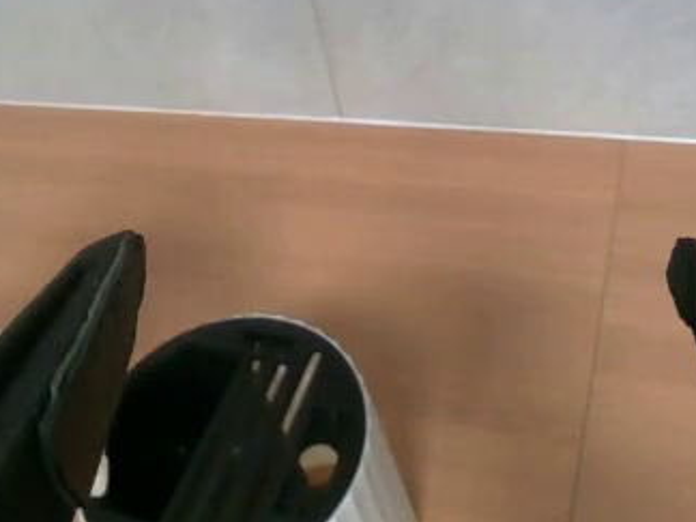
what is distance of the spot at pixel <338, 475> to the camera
Relative to the camera, the spot at pixel <338, 475> sits at a depth of 32 cm.
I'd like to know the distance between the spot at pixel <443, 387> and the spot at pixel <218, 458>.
A string stretched from the spot at pixel <443, 387> to the spot at pixel <218, 458> would measure 29 cm.
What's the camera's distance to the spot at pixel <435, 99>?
The spot at pixel <435, 99> lies at roughly 80 cm from the camera.
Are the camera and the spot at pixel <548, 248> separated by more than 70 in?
No
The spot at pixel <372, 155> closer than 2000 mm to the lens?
Yes
